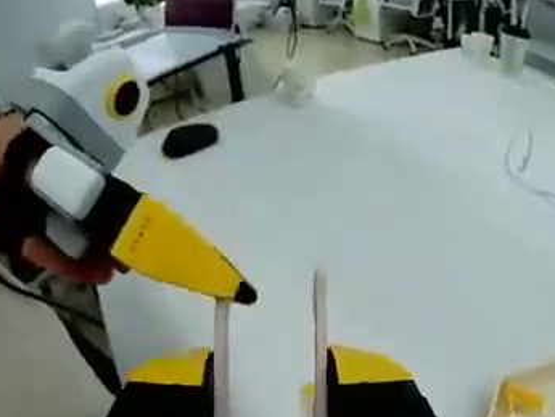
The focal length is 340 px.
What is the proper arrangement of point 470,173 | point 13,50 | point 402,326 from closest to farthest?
1. point 402,326
2. point 470,173
3. point 13,50

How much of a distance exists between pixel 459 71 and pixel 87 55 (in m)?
0.881

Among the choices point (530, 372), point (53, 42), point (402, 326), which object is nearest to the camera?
point (53, 42)

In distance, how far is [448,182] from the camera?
43.4 centimetres

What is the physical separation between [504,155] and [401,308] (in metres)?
0.357

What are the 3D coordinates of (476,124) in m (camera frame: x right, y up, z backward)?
(0.375, 0.152, -0.546)

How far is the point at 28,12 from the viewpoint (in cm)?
267.8

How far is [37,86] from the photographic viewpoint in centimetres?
14.7

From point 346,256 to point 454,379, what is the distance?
17.4cm

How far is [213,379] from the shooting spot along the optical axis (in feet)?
0.286

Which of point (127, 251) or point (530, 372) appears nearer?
point (127, 251)

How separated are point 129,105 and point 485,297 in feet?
1.181

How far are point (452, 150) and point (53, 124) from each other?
0.529 metres

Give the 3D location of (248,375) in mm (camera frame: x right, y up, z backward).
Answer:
(-24, -146, -271)

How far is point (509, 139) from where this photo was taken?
506 mm

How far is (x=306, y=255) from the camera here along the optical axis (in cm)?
36.9

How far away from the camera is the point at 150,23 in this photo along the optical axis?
185.8cm

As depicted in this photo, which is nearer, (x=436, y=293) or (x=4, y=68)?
(x=436, y=293)

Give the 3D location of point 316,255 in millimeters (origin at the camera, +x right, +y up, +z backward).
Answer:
(42, -51, -368)

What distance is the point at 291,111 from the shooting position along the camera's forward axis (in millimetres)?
628

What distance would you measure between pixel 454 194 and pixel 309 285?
24.1 cm

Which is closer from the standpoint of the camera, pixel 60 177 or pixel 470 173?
pixel 60 177

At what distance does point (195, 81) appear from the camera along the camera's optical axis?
2545 mm
